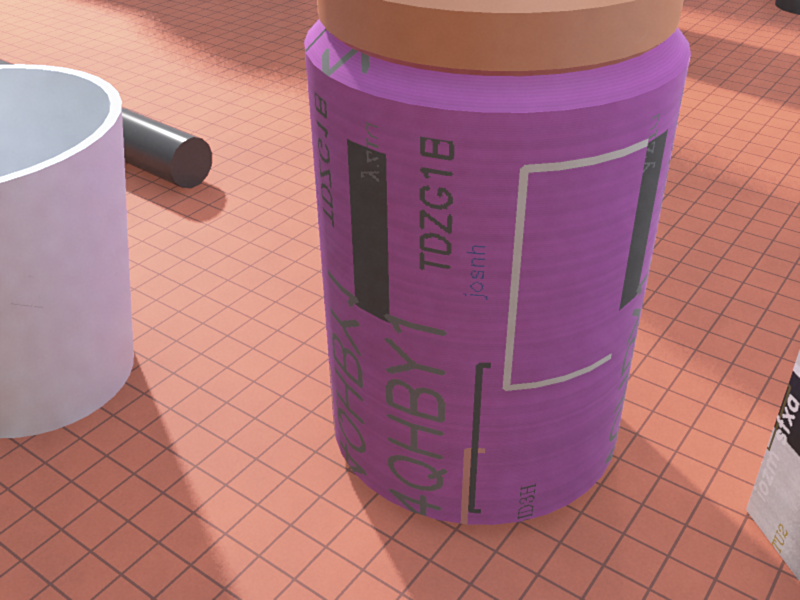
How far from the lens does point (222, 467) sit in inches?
10.27

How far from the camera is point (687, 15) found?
0.61 m

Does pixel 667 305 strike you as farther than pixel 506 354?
Yes

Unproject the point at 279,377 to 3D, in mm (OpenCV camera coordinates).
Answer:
(-42, 27, 295)

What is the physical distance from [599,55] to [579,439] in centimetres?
10.4

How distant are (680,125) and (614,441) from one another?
266mm

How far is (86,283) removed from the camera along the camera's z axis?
0.25m

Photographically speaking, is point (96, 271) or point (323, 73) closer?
point (323, 73)

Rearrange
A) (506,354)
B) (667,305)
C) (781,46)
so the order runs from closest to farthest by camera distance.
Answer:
1. (506,354)
2. (667,305)
3. (781,46)

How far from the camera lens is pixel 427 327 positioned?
19.9 centimetres

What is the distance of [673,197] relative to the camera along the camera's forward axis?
0.40 meters

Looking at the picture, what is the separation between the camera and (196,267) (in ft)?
1.15

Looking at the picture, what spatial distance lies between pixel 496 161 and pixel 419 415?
7.4 centimetres

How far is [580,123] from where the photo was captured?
0.17 m

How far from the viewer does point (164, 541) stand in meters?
0.24

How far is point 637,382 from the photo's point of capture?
291mm

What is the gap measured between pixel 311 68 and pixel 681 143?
30.3 centimetres

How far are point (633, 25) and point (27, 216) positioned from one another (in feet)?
0.52

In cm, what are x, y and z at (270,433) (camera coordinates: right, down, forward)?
(-4.1, 4.3, 27.3)

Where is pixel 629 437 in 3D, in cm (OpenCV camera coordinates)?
(7.2, 4.3, 27.0)

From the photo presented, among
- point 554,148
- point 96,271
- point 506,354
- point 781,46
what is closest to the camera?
point 554,148

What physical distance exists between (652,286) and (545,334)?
0.15 m

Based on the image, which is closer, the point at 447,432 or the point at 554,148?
the point at 554,148
